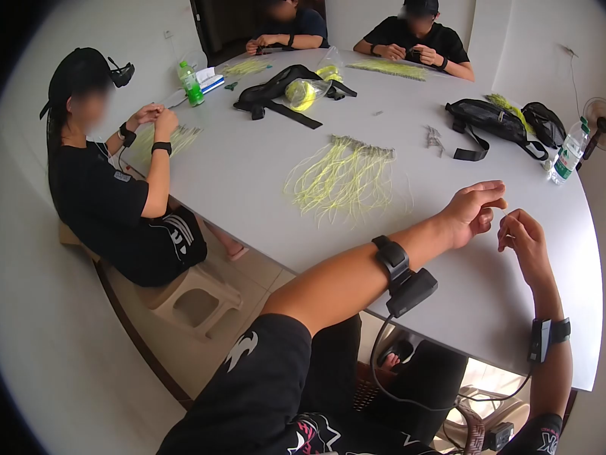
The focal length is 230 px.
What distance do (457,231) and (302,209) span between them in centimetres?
26.3

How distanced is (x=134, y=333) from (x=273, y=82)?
168.6 centimetres

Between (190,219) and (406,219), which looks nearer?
(406,219)

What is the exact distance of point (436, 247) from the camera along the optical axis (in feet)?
0.94

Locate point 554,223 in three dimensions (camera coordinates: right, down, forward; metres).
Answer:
(0.761, -0.022, 0.391)

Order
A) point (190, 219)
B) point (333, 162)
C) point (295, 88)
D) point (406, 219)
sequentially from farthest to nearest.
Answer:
point (190, 219), point (295, 88), point (333, 162), point (406, 219)

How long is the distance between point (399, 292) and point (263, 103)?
668 millimetres

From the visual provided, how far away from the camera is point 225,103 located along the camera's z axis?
743 mm

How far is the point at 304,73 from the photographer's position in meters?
0.67

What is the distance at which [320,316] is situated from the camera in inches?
10.29

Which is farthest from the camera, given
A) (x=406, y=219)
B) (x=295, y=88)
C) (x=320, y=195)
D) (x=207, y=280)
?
(x=207, y=280)

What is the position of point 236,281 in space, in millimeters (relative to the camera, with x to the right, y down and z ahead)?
(-356, 279, 1173)

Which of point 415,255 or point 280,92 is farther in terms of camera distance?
point 280,92

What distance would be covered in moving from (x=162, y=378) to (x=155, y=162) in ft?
3.78

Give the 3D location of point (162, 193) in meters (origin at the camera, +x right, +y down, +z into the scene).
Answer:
(-0.342, -0.083, 0.487)

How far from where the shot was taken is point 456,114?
1.673 feet

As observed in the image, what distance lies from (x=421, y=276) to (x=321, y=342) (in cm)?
22.6

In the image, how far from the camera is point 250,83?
2.701 feet

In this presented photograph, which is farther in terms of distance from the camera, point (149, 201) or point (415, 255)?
point (149, 201)

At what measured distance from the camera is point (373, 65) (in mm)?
787

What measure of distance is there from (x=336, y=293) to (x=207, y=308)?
1.02 m

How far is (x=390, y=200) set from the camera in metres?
0.40

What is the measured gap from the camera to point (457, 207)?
0.918 ft
